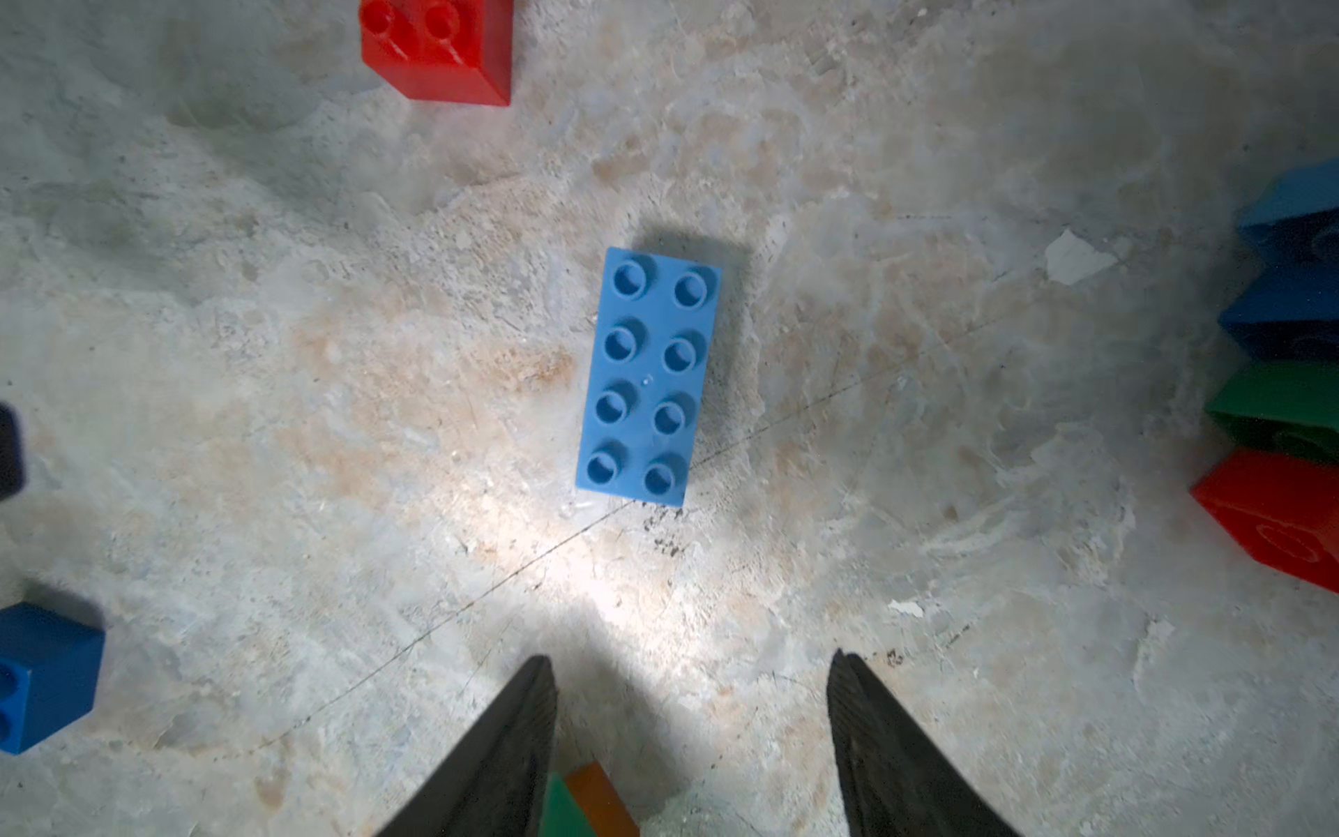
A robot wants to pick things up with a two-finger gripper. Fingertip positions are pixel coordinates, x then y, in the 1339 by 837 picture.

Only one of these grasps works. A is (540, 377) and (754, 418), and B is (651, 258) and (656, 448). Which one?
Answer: A

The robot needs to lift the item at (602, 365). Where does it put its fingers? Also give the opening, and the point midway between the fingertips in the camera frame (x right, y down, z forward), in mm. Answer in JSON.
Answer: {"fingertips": [[562, 361], [738, 393]], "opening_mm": 54, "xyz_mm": [-8, -10, 143]}

